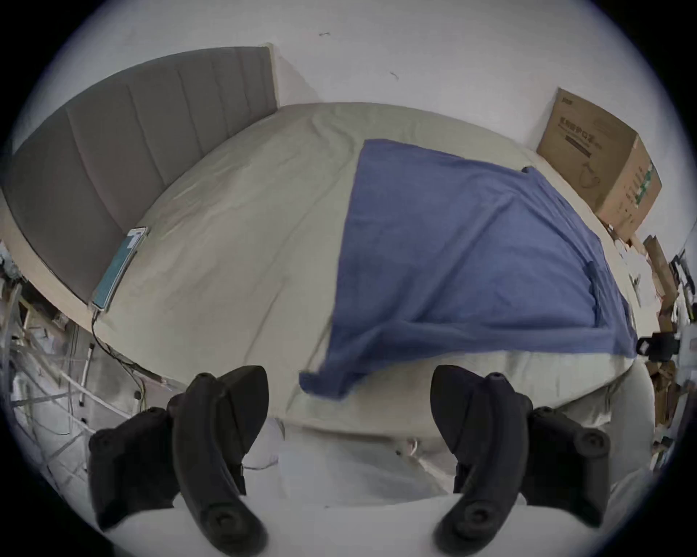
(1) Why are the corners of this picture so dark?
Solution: The wide fisheye-style view leaves a black border around the corners of the image.
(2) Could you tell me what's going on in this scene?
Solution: A robot's or hand-held device's two black grippers are poised at the edge of a bed with a pale cover and a padded headboard. A piece of cloth is spread over part of the bed, with some folds along its edges. Boxes and clutter sit off to the right, and a metal frame stands on the left.
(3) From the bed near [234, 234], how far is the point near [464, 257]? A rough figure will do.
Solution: 287mm
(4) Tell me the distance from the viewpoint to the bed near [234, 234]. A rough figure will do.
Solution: 235mm
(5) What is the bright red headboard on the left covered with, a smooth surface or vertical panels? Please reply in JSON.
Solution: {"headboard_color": "grey", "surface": "vertical panels", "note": "The headboard is grey, not bright red."}
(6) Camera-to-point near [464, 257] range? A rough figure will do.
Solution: 220mm
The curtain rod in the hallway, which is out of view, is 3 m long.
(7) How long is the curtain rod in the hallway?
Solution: The curtain rod in the hallway is 3 m long.
